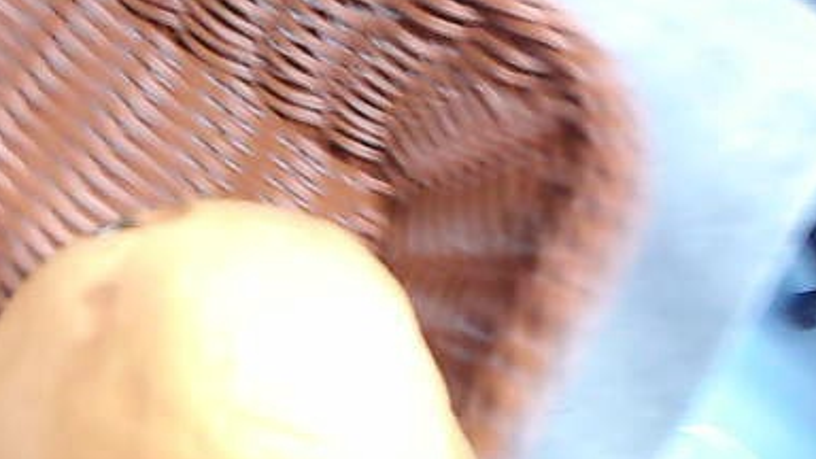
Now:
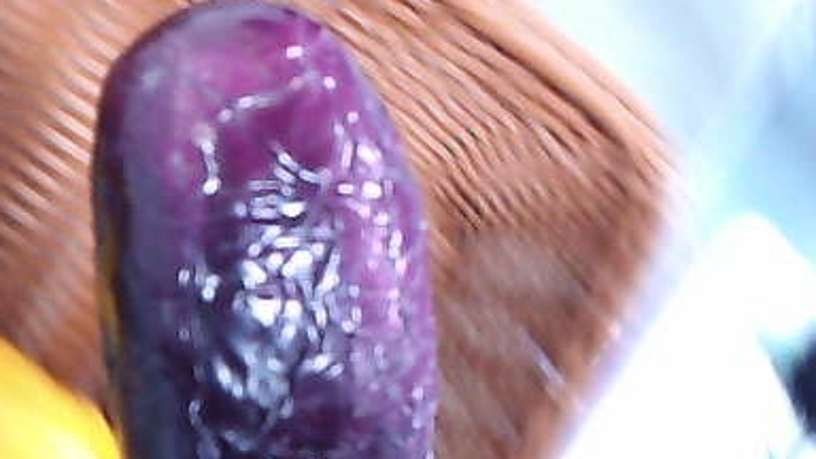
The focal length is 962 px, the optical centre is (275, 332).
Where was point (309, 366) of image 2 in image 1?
moved
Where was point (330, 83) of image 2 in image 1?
moved
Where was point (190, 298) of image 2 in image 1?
moved
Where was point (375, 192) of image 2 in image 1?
moved
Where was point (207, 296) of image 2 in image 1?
moved
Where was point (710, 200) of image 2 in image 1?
out of view
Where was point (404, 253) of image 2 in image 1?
moved
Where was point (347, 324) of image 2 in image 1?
moved
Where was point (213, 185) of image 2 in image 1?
moved
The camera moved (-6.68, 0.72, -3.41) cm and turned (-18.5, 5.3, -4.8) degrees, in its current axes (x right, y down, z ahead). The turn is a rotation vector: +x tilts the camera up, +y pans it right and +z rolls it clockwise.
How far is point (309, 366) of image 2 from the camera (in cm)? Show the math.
In image 1: it moved, so can't triangulate
Depth by eye ≈ 9.4 cm
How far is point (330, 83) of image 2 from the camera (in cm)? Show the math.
In image 1: it moved, so can't triangulate
Depth by eye ≈ 9.5 cm
